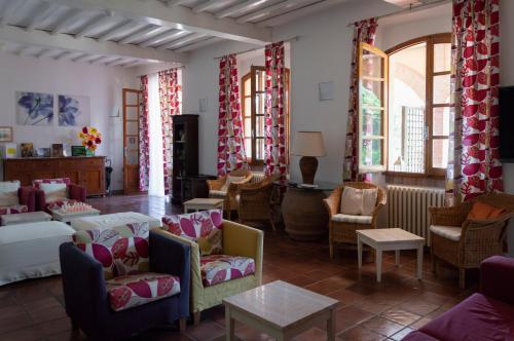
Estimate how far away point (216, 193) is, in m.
6.91
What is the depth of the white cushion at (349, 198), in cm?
509.0
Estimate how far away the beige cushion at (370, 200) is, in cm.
501.2
